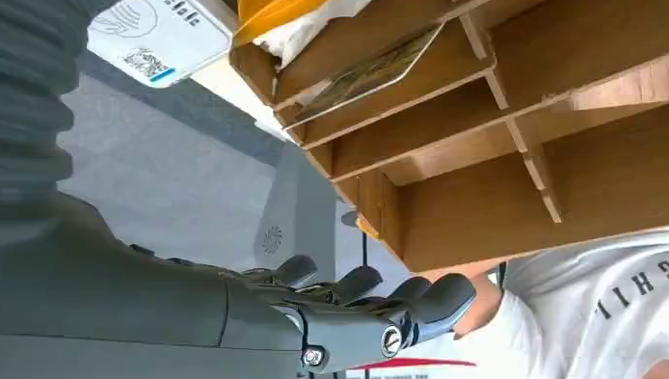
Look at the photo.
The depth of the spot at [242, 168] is 199cm.
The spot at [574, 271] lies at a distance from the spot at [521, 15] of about 62cm.
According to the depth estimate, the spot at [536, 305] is 68cm from the camera.
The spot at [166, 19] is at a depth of 22cm.
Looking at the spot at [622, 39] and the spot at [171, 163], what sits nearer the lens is the spot at [622, 39].
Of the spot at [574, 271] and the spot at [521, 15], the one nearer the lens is the spot at [521, 15].
